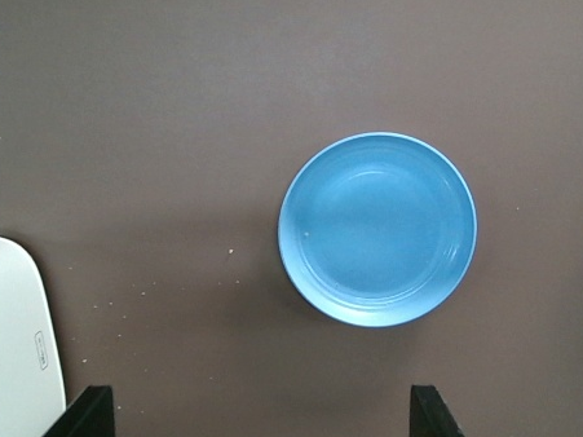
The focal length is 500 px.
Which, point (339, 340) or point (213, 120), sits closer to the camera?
point (213, 120)

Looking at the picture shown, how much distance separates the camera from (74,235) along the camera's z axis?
517 mm

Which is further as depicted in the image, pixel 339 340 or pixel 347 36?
pixel 339 340

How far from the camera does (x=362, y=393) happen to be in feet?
1.816

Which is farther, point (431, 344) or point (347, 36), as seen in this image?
point (431, 344)

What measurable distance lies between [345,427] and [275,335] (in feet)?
0.436

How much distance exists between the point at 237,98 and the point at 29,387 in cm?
33.5

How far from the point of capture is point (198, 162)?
507mm

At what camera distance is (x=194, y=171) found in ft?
1.668

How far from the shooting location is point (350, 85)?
49.8 centimetres

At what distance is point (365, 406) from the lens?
1.823 feet

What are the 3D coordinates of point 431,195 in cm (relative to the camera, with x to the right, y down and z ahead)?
(14.2, -2.3, 50.9)

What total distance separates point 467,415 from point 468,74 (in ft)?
1.217

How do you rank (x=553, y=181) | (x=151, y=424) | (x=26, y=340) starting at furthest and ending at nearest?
(x=151, y=424) > (x=553, y=181) > (x=26, y=340)

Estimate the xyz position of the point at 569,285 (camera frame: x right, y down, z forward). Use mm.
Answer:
(300, 72, 536)

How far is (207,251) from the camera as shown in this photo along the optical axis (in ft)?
1.715

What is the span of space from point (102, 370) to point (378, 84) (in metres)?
0.418

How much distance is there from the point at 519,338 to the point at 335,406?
214 millimetres

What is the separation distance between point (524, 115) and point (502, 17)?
0.330ft

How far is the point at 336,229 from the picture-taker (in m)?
0.517

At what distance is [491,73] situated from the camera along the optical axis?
0.498 m

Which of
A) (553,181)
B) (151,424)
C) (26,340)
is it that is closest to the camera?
(26,340)

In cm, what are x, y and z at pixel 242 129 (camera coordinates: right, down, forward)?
(-4.9, -8.9, 50.3)
